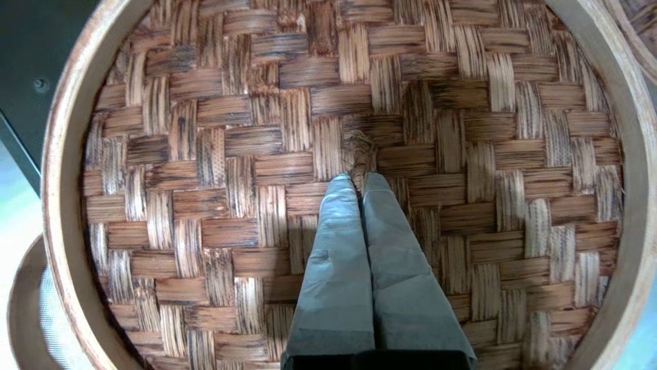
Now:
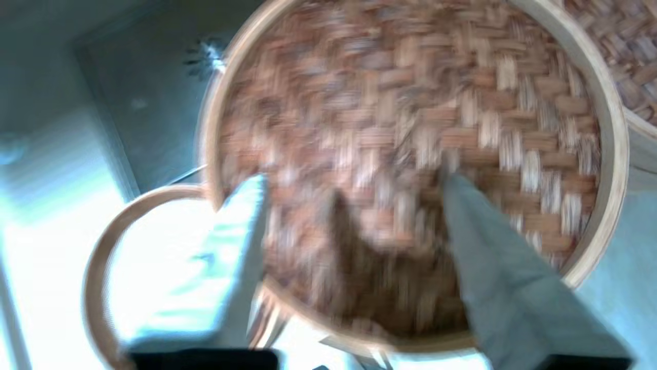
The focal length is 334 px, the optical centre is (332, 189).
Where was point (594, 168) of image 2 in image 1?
[617, 214]
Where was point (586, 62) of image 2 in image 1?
[614, 58]
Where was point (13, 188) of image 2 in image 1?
out of view
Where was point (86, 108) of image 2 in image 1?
out of view
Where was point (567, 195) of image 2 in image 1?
[583, 255]
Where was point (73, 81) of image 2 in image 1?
out of view
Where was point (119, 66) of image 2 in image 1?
out of view
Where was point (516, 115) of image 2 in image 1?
[512, 145]
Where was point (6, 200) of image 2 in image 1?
out of view
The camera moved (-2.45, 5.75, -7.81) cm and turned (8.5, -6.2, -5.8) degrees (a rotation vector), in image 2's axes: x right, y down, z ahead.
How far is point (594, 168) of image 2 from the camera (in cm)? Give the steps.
Same point in image 1: (617, 214)
Lens distortion: small
Corrected for the turn = (617, 214) rotated by (-8.5, 6.2, 5.8) degrees = (689, 306)
Shift in y = 306 - 168 = 138 px
Pixels from centre = 306 - 189 = 117 px
Depth = (focal length × move down - pixels from centre × move ahead) / shift = (334 × 5.75 - 117 × (-7.81)) / 138 = (1920.5 - (-913.77)) / 138 = 2834.27 / 138 = 20.5 cm
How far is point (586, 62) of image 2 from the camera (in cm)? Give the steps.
Same point in image 1: (614, 58)
Lens distortion: small
Corrected for the turn = (614, 58) rotated by (-8.5, 6.2, 5.8) degrees = (679, 134)
Shift in x = 679 - 586 = 93 px
Pixels from centre = 679 - 332 = 347 px
Depth = (focal length × move right - pixels from centre × move ahead) / shift = (334 × (-2.45) - 347 × (-7.81)) / 93 = (-818.3 - (-2710.07)) / 93 = 1891.77 / 93 = 20.3 cm
